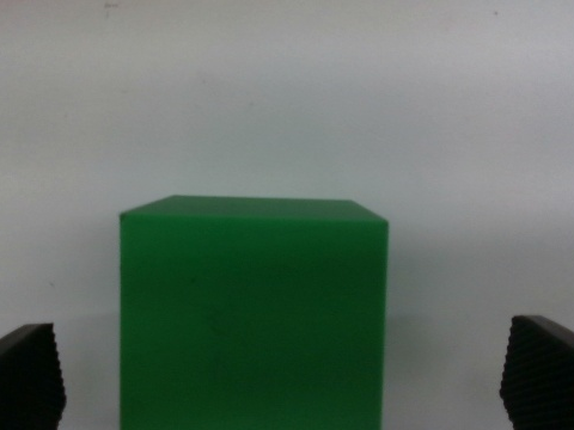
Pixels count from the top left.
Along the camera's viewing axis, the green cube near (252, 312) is 4.3 in out.
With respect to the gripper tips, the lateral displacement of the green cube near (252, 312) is 0.4 in to the left.
